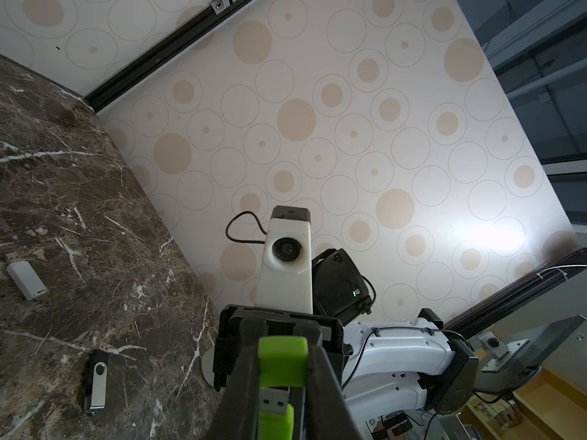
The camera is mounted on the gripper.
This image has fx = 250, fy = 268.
Q: Could you estimate how far pixel column 400, row 205 is from the camera?
A: 69.7 cm.
Q: For this photo, is pixel column 7, row 318 or pixel column 423, row 424 closer to the camera?
A: Pixel column 7, row 318.
Q: pixel column 505, row 121 vs pixel column 26, row 162, which is further away
A: Pixel column 505, row 121.
Q: For the log: distance between pixel column 46, row 193 and pixel column 319, row 121?
A: 58.5 cm.
Q: Distance to pixel column 319, row 121 exceeds distance to pixel column 46, row 193 by how much?
A: 33.3 cm.
